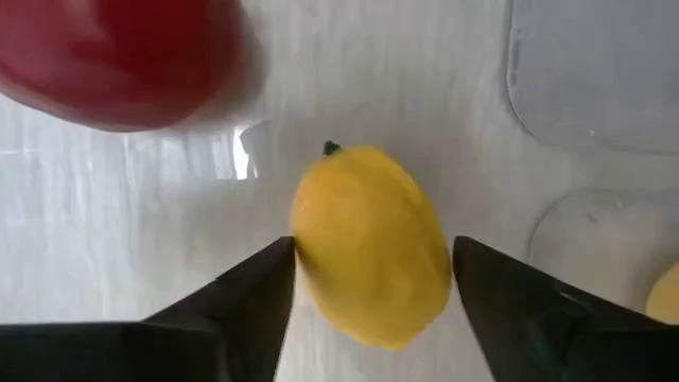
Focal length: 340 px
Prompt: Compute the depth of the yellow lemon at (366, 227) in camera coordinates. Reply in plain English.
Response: The distance between the lens and the yellow lemon at (366, 227) is 98 mm.

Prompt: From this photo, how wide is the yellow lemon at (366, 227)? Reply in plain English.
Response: Width-wise, the yellow lemon at (366, 227) comes in at 44 mm.

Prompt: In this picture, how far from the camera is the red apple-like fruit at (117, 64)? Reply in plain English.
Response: Looking through the camera, the red apple-like fruit at (117, 64) is about 75 mm away.

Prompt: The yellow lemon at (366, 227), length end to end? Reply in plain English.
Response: Judging from the image, the yellow lemon at (366, 227) is about 66 mm long.

